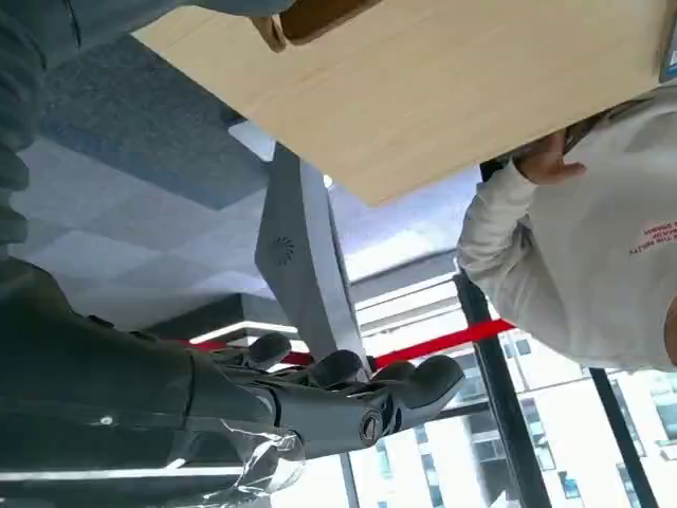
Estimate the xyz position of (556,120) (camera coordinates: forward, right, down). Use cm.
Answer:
(56.1, 26.8, -16.5)

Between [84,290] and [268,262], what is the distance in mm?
1559

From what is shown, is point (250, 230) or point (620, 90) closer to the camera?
point (620, 90)

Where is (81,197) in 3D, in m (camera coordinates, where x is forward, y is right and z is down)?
(1.690, -0.954, -0.211)

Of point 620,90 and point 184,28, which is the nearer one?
point 184,28

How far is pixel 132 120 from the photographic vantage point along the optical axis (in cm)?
139.8

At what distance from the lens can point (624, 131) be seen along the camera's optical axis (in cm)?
72.7

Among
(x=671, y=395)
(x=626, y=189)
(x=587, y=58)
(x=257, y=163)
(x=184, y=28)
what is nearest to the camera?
(x=184, y=28)

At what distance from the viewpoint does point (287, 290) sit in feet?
4.34

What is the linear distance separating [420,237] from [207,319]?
1.49 metres

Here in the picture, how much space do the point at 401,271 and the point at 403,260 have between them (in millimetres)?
142

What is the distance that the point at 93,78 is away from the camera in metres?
1.23

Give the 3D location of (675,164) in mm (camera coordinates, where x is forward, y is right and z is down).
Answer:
(697, 517, -137)

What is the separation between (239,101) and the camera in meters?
0.41

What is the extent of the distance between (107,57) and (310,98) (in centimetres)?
101.6

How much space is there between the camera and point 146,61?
122.0 cm

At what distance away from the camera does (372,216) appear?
2.47 m

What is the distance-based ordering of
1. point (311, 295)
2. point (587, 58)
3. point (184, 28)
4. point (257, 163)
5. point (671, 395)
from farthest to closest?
point (671, 395)
point (257, 163)
point (311, 295)
point (587, 58)
point (184, 28)

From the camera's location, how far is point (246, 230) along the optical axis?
2214mm

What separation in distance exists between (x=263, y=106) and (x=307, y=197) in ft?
3.23

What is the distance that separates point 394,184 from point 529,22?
0.886 feet

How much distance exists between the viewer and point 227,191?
1.86 m

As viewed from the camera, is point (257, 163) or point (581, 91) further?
point (257, 163)
